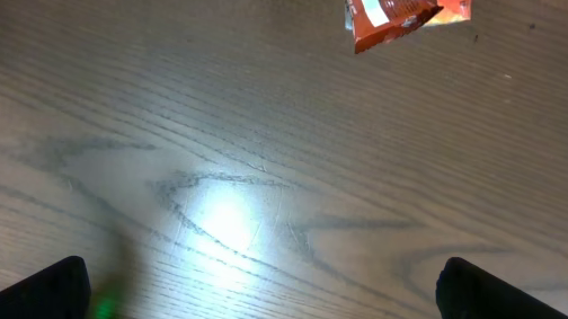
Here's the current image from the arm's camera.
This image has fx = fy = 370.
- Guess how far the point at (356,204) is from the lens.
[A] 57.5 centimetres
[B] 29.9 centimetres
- [B] 29.9 centimetres
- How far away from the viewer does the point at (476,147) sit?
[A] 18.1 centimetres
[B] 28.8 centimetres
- [B] 28.8 centimetres
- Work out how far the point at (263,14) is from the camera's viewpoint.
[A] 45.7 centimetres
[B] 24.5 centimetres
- [B] 24.5 centimetres
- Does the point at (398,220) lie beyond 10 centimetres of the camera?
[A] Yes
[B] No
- [A] Yes
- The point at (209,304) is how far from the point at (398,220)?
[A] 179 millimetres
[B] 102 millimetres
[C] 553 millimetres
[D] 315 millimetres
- [A] 179 millimetres
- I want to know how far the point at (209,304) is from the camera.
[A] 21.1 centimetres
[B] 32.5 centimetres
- [B] 32.5 centimetres
